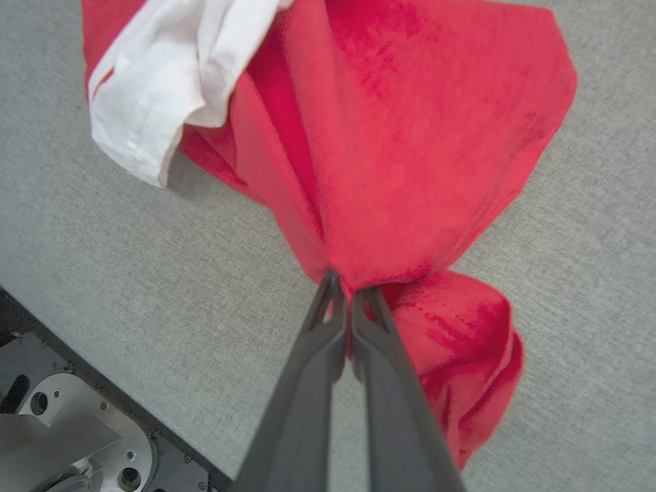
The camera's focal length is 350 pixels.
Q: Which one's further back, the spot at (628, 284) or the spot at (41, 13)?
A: The spot at (41, 13) sits farther back.
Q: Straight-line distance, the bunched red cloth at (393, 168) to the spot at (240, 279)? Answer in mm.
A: ~89 mm
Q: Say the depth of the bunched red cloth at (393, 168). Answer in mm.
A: 150 mm, roughly.
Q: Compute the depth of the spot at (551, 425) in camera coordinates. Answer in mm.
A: 150 mm, roughly.
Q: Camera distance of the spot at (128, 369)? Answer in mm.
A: Maybe 174 mm.
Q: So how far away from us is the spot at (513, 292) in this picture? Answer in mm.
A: Depth: 156 mm.
